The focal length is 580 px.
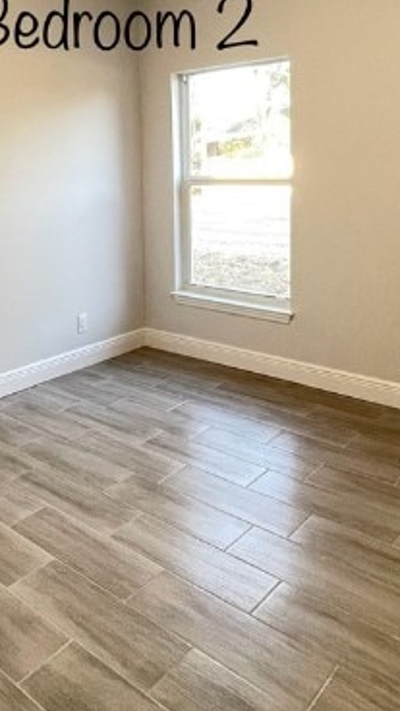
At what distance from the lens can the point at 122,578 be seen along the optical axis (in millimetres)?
2117

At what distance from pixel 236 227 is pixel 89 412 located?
5.01ft

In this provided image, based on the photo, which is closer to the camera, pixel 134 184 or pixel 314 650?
pixel 314 650

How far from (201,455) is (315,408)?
32.5 inches

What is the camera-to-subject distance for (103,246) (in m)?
3.91

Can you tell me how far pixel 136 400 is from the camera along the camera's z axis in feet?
11.3

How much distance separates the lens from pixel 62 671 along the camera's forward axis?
179 centimetres

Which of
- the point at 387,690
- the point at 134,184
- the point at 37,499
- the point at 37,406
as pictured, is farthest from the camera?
the point at 134,184

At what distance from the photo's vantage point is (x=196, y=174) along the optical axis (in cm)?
392

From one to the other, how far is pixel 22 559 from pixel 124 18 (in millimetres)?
3296

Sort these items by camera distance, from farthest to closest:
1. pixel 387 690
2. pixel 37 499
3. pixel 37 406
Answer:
pixel 37 406 > pixel 37 499 > pixel 387 690

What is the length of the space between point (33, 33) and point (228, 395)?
7.95ft

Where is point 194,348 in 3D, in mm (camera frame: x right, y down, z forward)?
(-54, -87, 4171)

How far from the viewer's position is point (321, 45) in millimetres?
3037

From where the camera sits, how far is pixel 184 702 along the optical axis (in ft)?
5.67

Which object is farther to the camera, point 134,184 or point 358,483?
point 134,184

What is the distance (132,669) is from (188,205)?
114 inches

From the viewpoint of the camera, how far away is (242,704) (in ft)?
5.69

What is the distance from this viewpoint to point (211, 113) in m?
3.72

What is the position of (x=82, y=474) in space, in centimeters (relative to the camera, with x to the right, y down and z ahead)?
(-53, 48, 271)

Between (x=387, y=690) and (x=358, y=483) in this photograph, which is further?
(x=358, y=483)

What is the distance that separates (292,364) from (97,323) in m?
1.31

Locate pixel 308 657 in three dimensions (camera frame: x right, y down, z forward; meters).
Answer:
(0.27, 0.77, 1.88)
